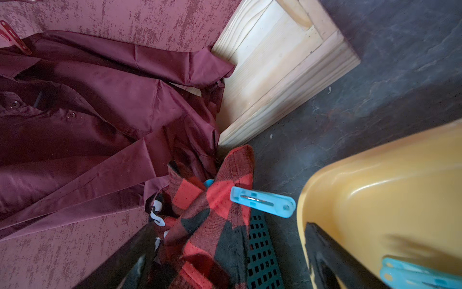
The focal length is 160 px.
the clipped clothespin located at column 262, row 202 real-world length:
58mm
